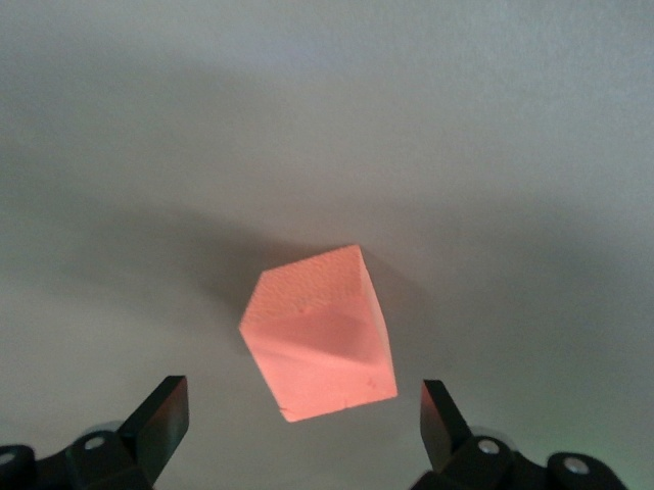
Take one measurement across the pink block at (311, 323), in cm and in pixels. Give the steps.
Physical size ≈ 8.0 cm
Edge pixels: (293, 263), (338, 410)
Size in the image = √((338 − 293)² + (410 − 263)²) = 154 px
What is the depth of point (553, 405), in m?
0.270
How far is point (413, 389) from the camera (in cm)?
26.7
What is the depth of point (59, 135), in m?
0.201
